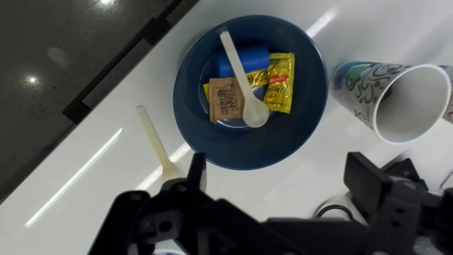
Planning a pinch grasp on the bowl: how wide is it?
About 17.1 centimeters.

